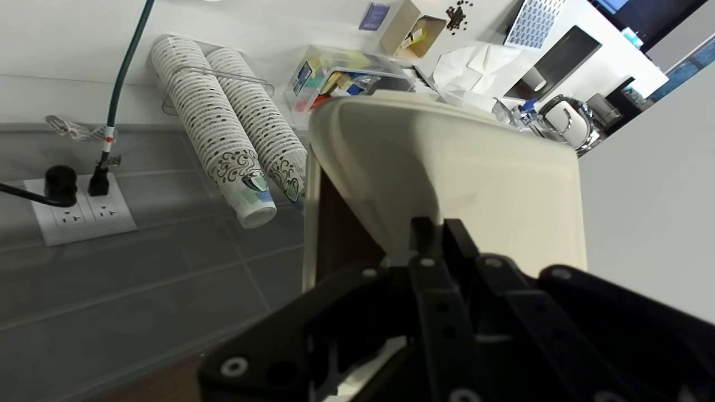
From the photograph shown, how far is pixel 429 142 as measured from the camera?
173mm

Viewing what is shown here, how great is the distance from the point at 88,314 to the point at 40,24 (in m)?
0.448

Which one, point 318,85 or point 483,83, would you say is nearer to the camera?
point 318,85

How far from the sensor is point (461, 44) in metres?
1.311

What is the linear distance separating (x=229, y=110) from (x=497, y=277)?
2.272 feet

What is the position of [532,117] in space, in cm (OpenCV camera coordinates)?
(94.2, -46.5, 224.8)

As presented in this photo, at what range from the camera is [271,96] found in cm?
104.0

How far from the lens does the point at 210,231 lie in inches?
28.75

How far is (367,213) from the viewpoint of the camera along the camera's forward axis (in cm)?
17.0

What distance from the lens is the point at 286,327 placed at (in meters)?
0.096

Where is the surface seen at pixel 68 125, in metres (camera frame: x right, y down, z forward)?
(-0.456, -0.120, 0.641)

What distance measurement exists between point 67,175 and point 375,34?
76.7 cm

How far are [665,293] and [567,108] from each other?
2.053 metres

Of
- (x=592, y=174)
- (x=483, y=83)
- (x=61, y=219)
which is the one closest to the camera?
(x=592, y=174)

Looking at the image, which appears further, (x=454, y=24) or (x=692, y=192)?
(x=454, y=24)

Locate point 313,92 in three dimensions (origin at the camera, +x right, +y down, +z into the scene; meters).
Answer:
(-0.121, -0.276, 1.034)

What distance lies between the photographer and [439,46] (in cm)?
125.7

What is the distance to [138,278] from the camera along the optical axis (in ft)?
1.996

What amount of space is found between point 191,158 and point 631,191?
73.2 cm

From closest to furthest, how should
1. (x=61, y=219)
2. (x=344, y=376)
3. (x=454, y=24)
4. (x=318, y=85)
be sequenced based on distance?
(x=344, y=376)
(x=61, y=219)
(x=318, y=85)
(x=454, y=24)

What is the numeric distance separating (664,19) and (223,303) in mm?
5862

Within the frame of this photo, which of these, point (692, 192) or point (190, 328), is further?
point (190, 328)

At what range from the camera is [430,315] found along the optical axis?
94 mm
